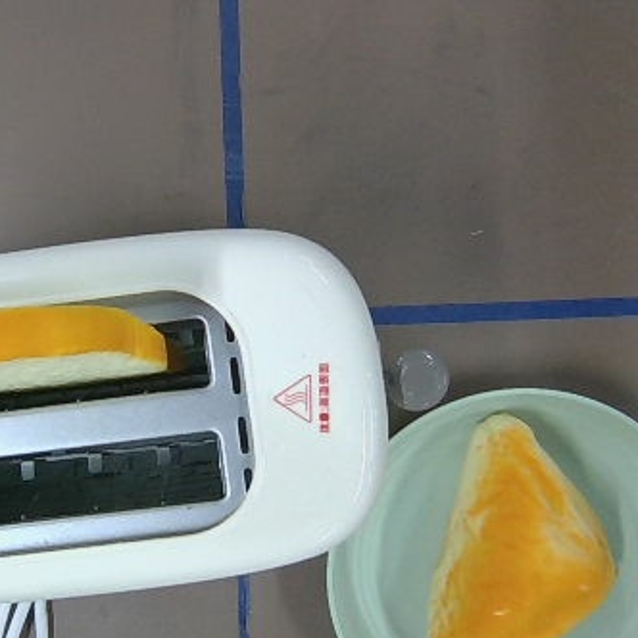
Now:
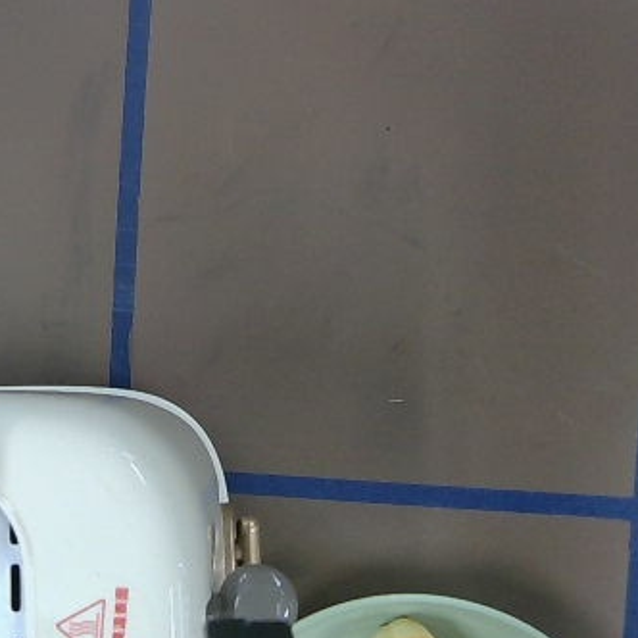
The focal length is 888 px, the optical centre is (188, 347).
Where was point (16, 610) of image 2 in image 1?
[237, 392]
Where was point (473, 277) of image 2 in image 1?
[537, 118]
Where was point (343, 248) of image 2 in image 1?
[422, 104]
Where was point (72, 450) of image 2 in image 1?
[270, 263]
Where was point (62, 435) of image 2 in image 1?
[260, 252]
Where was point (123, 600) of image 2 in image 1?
[325, 373]
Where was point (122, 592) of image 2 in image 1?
[323, 367]
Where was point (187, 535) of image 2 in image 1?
[365, 321]
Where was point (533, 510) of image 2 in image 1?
[599, 314]
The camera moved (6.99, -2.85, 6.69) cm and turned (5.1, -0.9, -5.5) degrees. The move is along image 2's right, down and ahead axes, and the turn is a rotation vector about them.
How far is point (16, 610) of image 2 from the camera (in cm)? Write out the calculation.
In image 1: (237, 392)
Lens distortion: small
Without the rotation = (237, 392) rotated by (-5.1, 0.9, 5.5) degrees = (243, 477)
Parallax in x = 243 − 16 = 227 px
Pixels from centre = 243 − 188 = 55 px
Depth = (focal length × move right − pixels from centre × move ahead) ÷ parallax = (888 × 6.99 − 55 × 6.69) ÷ 227 = (6207.12 − 367.95) ÷ 227 = 5839.17 ÷ 227 = 25.7 cm
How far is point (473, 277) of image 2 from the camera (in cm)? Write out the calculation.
In image 1: (537, 118)
Lens distortion: small
Without the rotation = (537, 118) rotated by (-5.1, 0.9, 5.5) degrees = (564, 234)
Parallax in x = 564 − 473 = 91 px
Pixels from centre = 564 − 188 = 376 px
Depth = (focal length × move right − pixels from centre × move ahead) ÷ parallax = (888 × 6.99 − 376 × 6.69) ÷ 91 = (6207.12 − 2515.44) ÷ 91 = 3691.68 ÷ 91 = 40.6 cm
